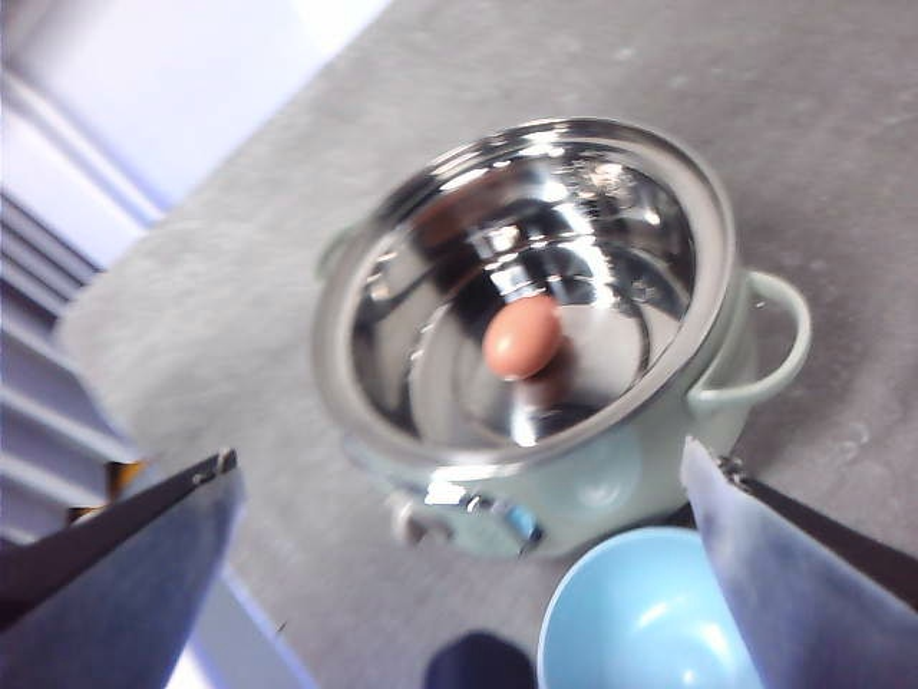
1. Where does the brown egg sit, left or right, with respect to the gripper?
right
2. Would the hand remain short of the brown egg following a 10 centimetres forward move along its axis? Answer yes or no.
Yes.
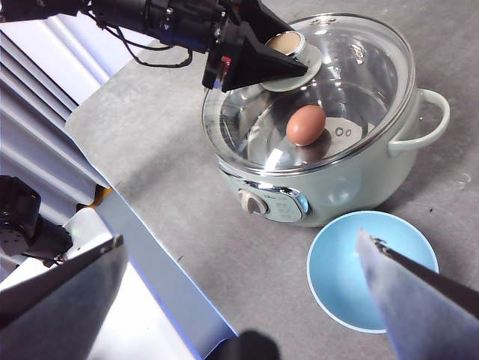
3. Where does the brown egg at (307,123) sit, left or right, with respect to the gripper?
right
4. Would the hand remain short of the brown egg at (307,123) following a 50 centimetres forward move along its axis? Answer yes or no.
No.
